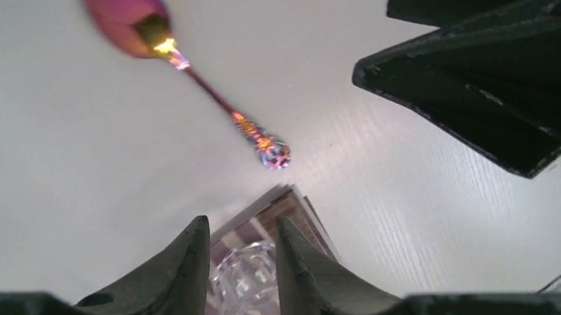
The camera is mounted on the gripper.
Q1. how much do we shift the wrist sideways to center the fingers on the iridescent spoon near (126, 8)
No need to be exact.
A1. 6 centimetres to the left

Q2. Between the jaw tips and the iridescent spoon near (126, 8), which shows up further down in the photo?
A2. The jaw tips

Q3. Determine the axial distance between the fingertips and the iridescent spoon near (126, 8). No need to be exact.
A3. About 11 centimetres

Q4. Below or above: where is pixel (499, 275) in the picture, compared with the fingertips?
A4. Below

